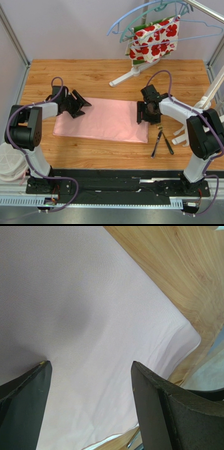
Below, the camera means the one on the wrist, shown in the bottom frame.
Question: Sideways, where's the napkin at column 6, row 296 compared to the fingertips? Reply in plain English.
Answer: The left/right gap between the gripper fingers and the napkin at column 6, row 296 measures 4.4cm to the left.

